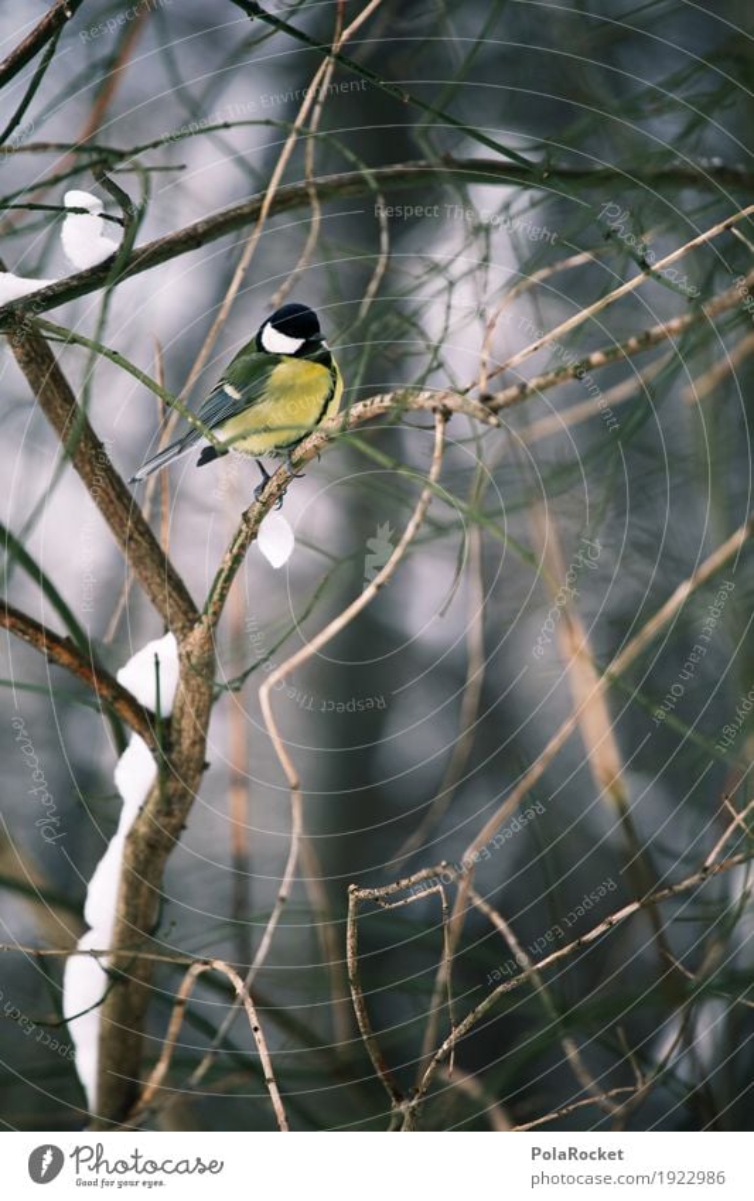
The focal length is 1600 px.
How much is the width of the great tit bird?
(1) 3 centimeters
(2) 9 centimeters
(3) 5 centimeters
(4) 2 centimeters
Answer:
3
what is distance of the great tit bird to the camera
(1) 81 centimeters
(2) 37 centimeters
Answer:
1
